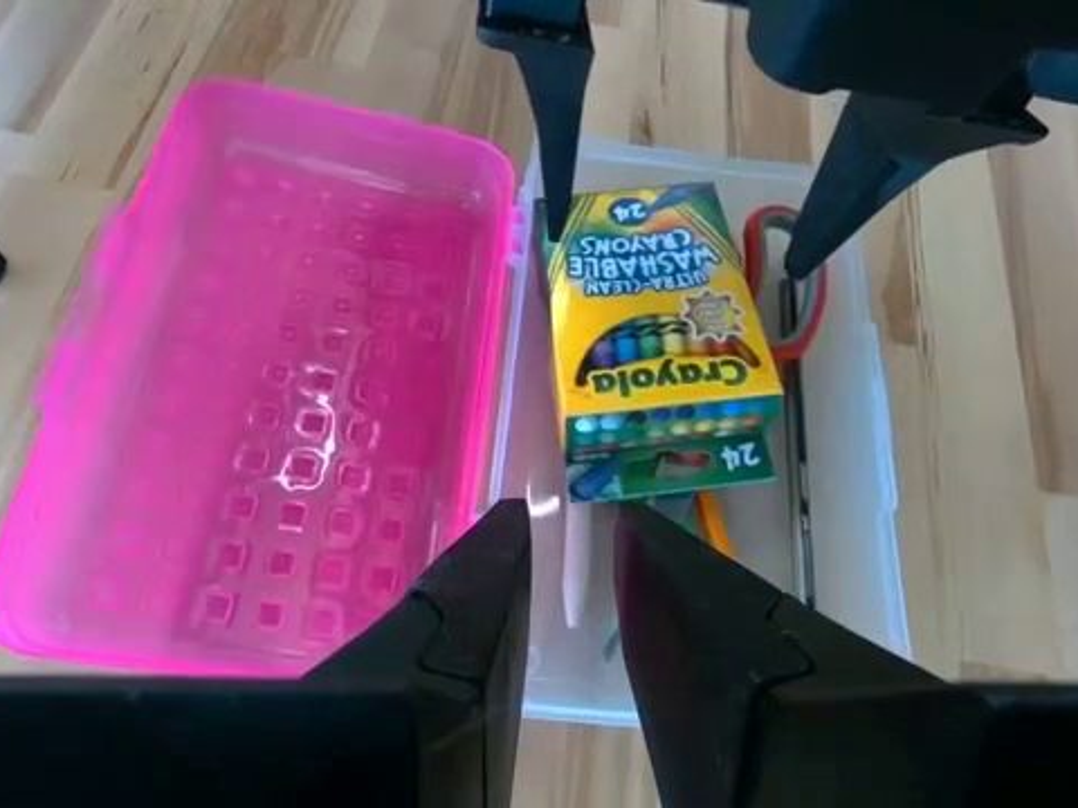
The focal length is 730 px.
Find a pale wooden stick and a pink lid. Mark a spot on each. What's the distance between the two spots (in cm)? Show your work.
Pale wooden stick: at (571, 575), depth ≈ 25.5 cm
Pink lid: at (243, 405), depth ≈ 27.5 cm
Gap across the image ≈ 13.7 cm
Depth gap = 27.5 - 25.5 = 2.0 cm
Distance = √(gap across the image² + depth gap²) = √(13.7² + 2.0²) = 13.8 cm
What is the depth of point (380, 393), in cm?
27.9
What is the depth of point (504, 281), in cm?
29.5
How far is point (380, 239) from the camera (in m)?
0.309
